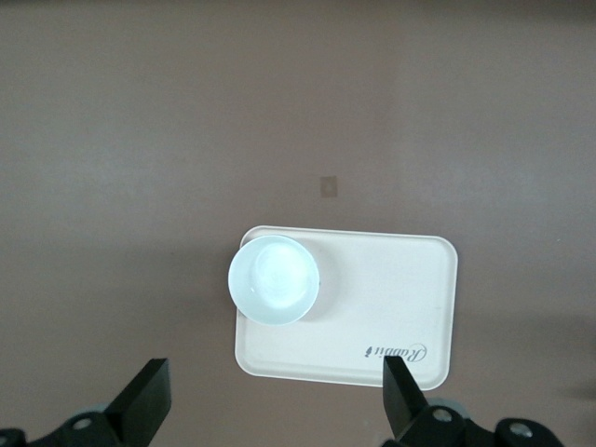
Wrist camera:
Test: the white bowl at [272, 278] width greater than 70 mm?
Yep.
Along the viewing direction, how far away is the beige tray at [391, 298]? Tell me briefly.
Roughly 513 mm.
